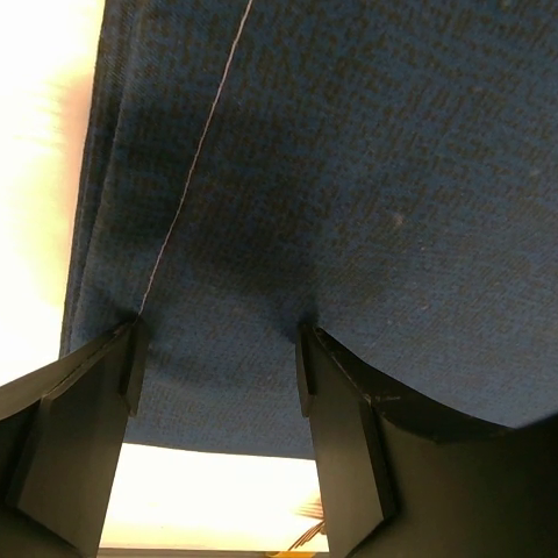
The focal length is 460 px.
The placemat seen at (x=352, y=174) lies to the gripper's right.
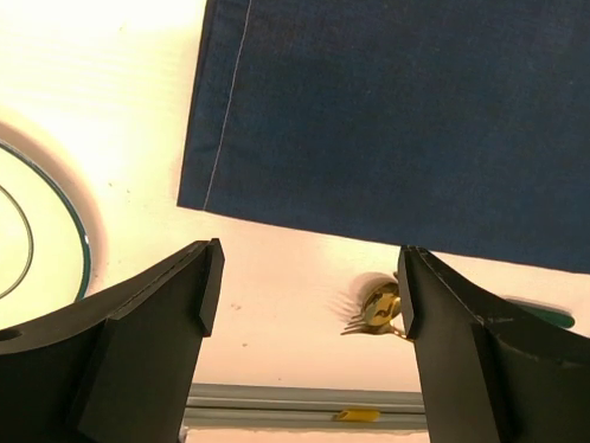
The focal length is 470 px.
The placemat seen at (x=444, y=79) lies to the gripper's right.
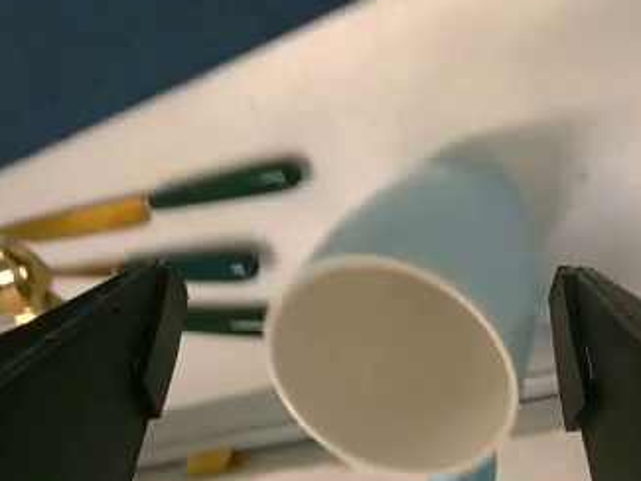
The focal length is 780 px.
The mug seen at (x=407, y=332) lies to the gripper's right.
